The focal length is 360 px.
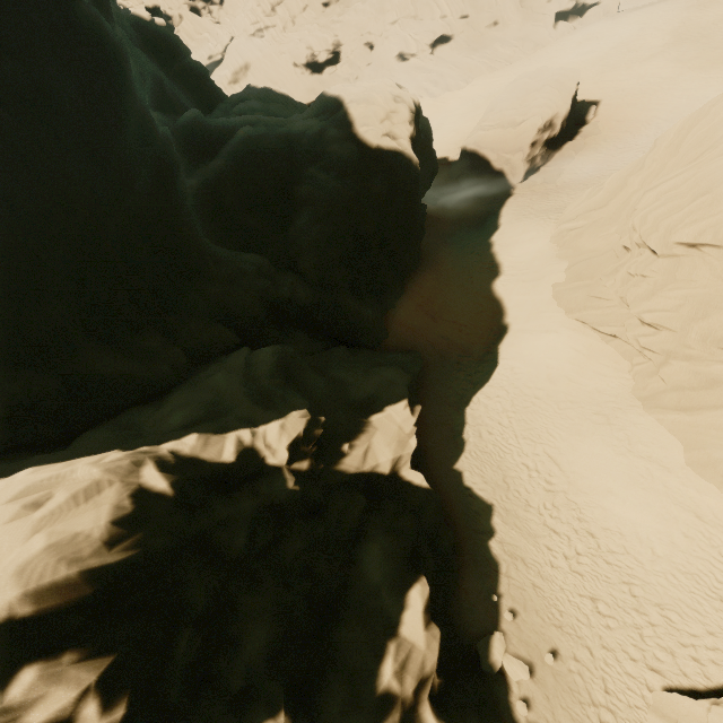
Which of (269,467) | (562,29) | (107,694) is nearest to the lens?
(107,694)

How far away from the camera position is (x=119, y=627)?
6832 millimetres

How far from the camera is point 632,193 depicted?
17.7m

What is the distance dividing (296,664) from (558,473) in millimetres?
12187

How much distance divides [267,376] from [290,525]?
6.62 meters

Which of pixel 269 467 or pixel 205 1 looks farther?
pixel 205 1

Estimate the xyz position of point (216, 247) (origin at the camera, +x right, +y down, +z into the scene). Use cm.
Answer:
(-840, -657, 2091)

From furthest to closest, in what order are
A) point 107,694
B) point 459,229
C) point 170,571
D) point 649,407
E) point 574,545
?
1. point 459,229
2. point 649,407
3. point 574,545
4. point 170,571
5. point 107,694

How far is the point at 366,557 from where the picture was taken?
442 inches

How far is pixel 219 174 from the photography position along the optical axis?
77.9ft

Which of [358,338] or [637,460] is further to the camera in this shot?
[358,338]

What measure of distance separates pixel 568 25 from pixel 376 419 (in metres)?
57.1

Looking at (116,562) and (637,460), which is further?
(637,460)

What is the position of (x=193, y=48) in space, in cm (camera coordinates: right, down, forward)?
(-2605, -4867, 5612)

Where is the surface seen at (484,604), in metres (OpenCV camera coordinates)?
(4.16, 8.26, 12.27)

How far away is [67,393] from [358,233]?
16700mm

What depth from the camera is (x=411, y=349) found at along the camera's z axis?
72.3 feet

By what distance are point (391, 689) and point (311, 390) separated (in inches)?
396

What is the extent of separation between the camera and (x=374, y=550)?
446 inches

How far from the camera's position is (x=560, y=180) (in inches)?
1161

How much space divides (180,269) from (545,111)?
99.5 feet

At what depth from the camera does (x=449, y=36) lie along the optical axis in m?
46.8

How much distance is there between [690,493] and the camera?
12.6 meters
